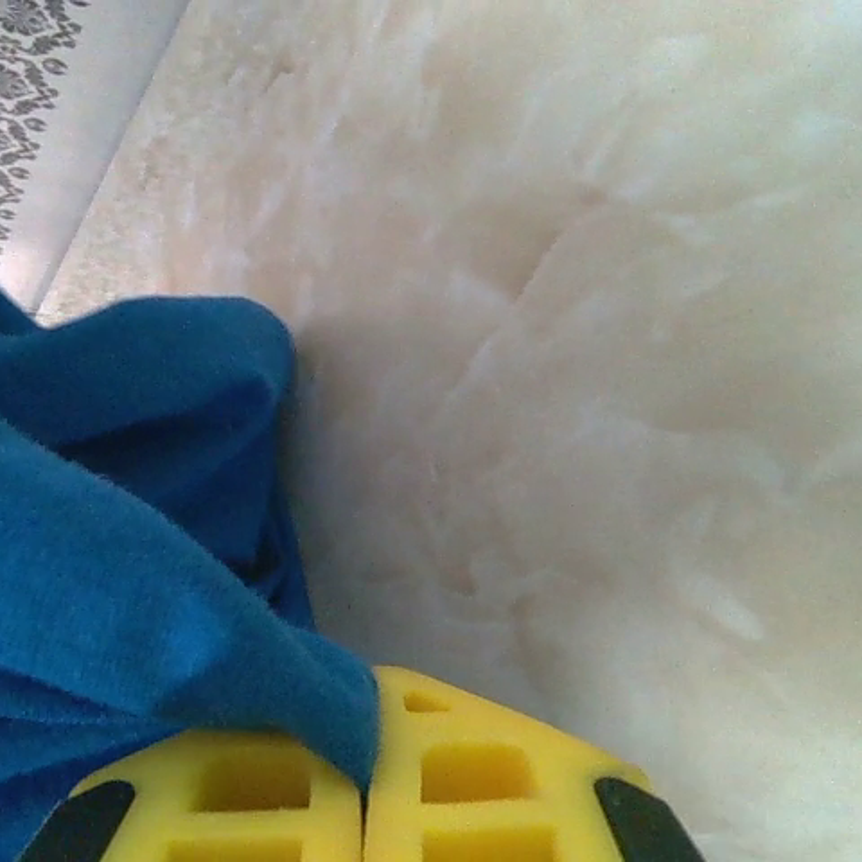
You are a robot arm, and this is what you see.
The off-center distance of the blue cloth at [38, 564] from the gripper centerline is 1.1 in left.
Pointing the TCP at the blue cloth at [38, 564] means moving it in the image up.
